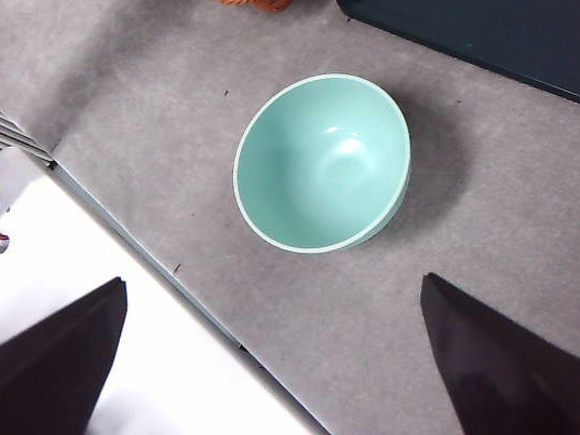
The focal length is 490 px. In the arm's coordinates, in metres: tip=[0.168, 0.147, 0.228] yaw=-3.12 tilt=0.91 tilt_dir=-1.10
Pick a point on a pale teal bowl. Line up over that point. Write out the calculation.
Pale teal bowl: at (322, 173)
Spot straight below the gripper: (442, 352)
Error right in the picture: about -0.068 m
Error up in the picture: about 0.126 m
Picture right, in the arm's axes = (cos(yaw), sin(yaw)) = (cos(-3.12), sin(-3.12)) = (-1.000, -0.022)
Picture up, in the arm's axes = (-sin(yaw), cos(yaw)) = (0.022, -1.000)
Move = error right * picture right + error up * picture up = -0.068 * (-1.000, -0.022) + 0.126 * (0.022, -1.000) = (0.071, -0.125) m
New position = tip + move = (0.168, 0.147) + (0.071, -0.125) = (0.239, 0.022) m
Distance to move = sqrt(0.071^2 + (-0.125)^2) = 0.144 m
Lined up before the move (within 0.02 m)? 0.144 >= 0.02, so no
